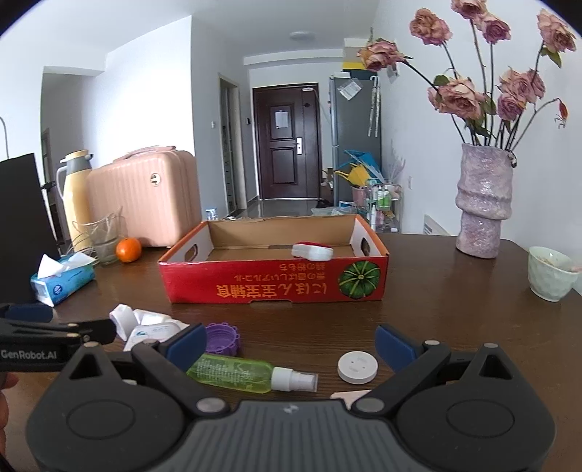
Q1. Need depth of the spot at pixel (271, 177) from the camera.
A1. 478 centimeters.

Q2. Need depth of the spot at pixel (348, 311) from the camera.
A2. 36 centimeters.

Q3. Need depth of the spot at pixel (127, 67) from the camera.
A3. 217 centimeters.

Q4. Need depth of the spot at pixel (152, 100) from the camera.
A4. 235 centimeters.

Q5. Need depth of the spot at pixel (427, 450) from the camera.
A5. 4 centimeters.

Q6. Need depth of the spot at pixel (146, 54) from the camera.
A6. 210 centimeters.

Q7. The spot at pixel (226, 337): less than 20 centimeters from camera?
A7. No.

Q8. Please determine how far apart the spot at pixel (146, 54) and the spot at pixel (127, 67) are.
A8. 30 centimeters.

